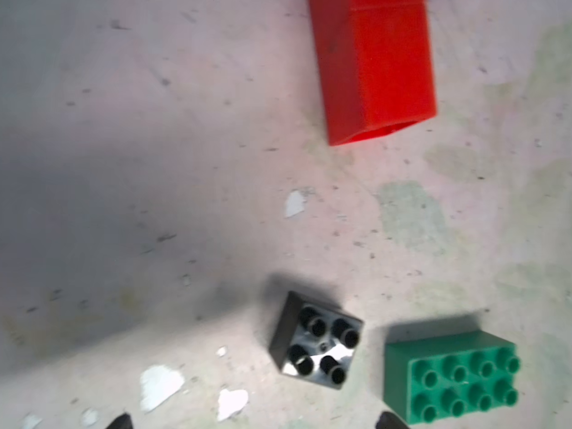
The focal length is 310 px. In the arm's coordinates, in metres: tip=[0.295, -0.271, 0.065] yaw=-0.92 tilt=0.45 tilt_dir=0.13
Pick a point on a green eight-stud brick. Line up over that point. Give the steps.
Green eight-stud brick: at (451, 378)
Where the gripper would land: (230, 349)
Error right in the image ~ 0.103 m
Error up in the image ~ -0.014 m
Image right, in the arm's axes = (cos(yaw), sin(yaw)) = (cos(-0.92), sin(-0.92)) = (0.606, -0.796)
Image up, in the arm's axes = (-sin(yaw), cos(yaw)) = (0.796, 0.606)
Move = error right * image right + error up * image up = 0.103 * (0.606, -0.796) + (-0.014) * (0.796, 0.606) = (0.051, -0.090) m
New position = tip + move = (0.295, -0.271) + (0.051, -0.090) = (0.346, -0.361) m
Length of the move = sqrt(0.051**2 + (-0.090)**2) = 0.103 m
Already lined up (within 0.02 m)? 0.103 >= 0.02, so no
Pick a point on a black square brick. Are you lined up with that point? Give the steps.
Black square brick: at (316, 340)
Where the gripper would land: (230, 349)
Error right in the image ~ 0.034 m
Error up in the image ~ 0.008 m
Image right, in the arm's axes = (cos(yaw), sin(yaw)) = (cos(-0.92), sin(-0.92)) = (0.606, -0.796)
Image up, in the arm's axes = (-sin(yaw), cos(yaw)) = (0.796, 0.606)
Move = error right * image right + error up * image up = 0.034 * (0.606, -0.796) + 0.008 * (0.796, 0.606) = (0.027, -0.022) m
New position = tip + move = (0.295, -0.271) + (0.027, -0.022) = (0.322, -0.293) m
Length of the move = sqrt(0.027**2 + (-0.022)**2) = 0.035 m
Lined up (within 0.02 m)? 0.035 >= 0.02, so no
